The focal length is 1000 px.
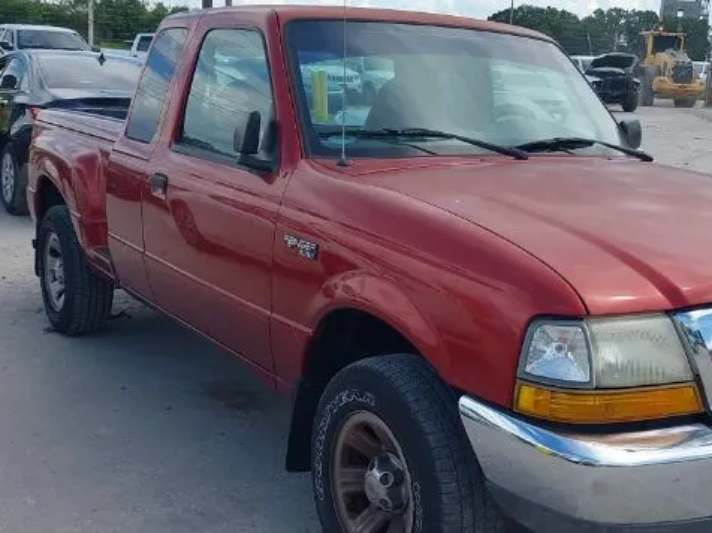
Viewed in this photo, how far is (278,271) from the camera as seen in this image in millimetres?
3583

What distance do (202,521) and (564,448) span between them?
5.78 ft

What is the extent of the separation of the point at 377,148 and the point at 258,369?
0.97 meters

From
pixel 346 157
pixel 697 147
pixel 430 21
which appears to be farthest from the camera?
pixel 697 147

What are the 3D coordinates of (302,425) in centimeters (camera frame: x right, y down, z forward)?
(-19, 56, 357)

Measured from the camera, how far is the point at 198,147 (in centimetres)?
432

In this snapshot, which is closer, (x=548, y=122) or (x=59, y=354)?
(x=548, y=122)

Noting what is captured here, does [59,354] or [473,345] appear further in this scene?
[59,354]

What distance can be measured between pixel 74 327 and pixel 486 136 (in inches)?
124

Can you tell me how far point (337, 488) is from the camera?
331 centimetres

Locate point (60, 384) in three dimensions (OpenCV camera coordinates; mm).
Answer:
(-1519, 607, 5332)

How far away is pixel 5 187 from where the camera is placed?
10.5 m

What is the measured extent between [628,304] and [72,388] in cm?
351

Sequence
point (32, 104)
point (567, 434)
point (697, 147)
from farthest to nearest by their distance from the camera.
point (697, 147) > point (32, 104) > point (567, 434)

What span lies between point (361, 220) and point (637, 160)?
1.56 m

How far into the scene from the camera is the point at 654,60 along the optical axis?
41.3 m

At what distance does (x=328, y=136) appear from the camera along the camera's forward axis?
145 inches

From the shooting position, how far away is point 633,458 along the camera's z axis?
2456 mm

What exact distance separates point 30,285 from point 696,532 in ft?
19.6

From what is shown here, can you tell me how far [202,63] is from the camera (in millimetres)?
4476

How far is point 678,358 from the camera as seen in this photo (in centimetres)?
254

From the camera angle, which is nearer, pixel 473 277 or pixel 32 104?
pixel 473 277

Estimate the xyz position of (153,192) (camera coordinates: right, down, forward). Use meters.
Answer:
(-0.90, -0.33, 4.57)
